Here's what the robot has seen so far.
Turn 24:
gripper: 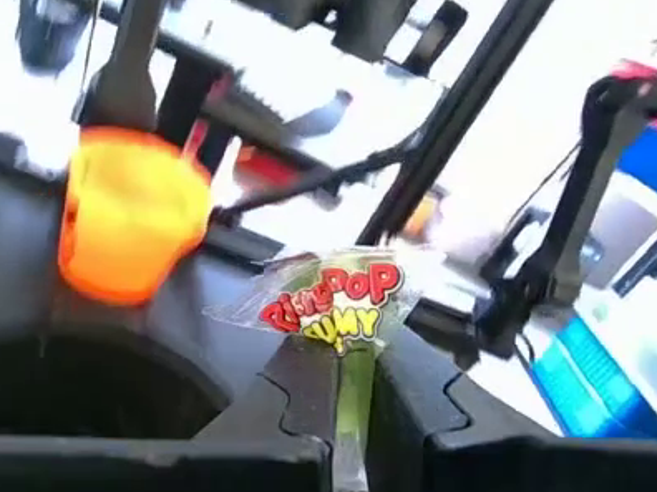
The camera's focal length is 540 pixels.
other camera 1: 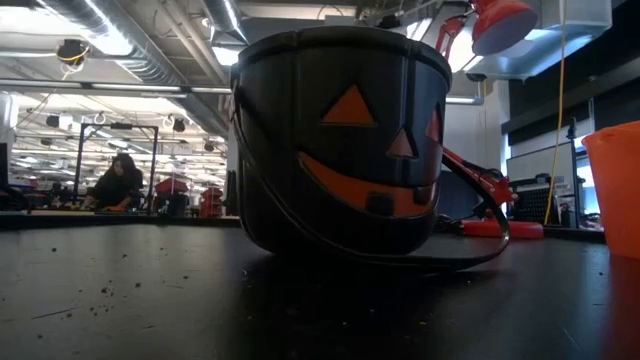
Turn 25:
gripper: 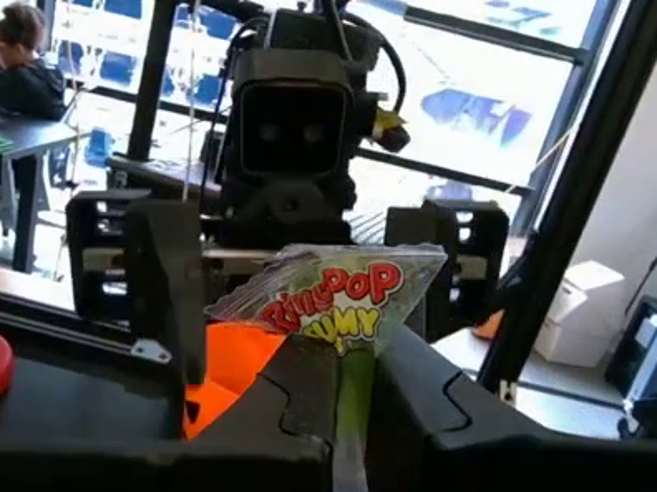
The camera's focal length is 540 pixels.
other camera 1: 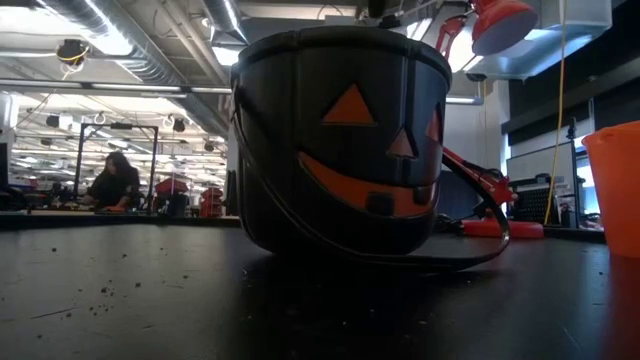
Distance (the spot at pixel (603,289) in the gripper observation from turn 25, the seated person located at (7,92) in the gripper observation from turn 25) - 328cm.
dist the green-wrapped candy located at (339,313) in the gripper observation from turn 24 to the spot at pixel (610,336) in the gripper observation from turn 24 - 273cm.
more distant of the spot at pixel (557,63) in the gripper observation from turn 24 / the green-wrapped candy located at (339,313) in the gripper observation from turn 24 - The spot at pixel (557,63) in the gripper observation from turn 24.
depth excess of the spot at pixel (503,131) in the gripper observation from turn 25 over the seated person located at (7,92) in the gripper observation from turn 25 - 112cm.
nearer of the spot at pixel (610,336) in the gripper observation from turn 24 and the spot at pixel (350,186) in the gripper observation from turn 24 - The spot at pixel (350,186) in the gripper observation from turn 24.
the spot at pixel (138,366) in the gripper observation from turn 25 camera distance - 65cm.
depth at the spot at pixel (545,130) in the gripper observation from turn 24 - 330cm.
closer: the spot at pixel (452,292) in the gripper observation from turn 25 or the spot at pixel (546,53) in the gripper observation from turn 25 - The spot at pixel (452,292) in the gripper observation from turn 25.
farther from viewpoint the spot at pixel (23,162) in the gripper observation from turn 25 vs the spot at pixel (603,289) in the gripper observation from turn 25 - The spot at pixel (603,289) in the gripper observation from turn 25.
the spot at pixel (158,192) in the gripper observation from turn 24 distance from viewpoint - 58cm.
